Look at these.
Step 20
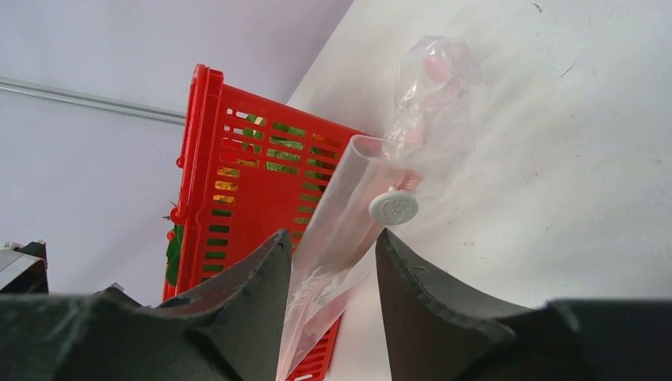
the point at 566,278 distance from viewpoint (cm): 23.1
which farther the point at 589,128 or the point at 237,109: point at 237,109
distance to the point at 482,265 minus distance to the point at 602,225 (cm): 8.0
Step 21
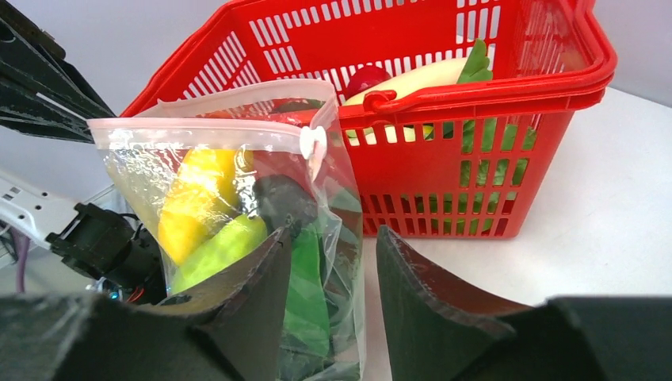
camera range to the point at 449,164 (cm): 30.6
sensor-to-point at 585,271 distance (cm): 36.2
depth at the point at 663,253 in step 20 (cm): 18.7
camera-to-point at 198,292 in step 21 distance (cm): 8.0
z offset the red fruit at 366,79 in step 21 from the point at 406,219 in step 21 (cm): 10.8
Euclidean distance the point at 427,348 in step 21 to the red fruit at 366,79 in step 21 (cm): 48.8
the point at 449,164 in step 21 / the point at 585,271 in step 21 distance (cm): 20.4
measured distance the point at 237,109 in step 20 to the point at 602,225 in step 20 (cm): 32.1
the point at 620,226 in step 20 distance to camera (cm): 20.6
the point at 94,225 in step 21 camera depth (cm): 45.7
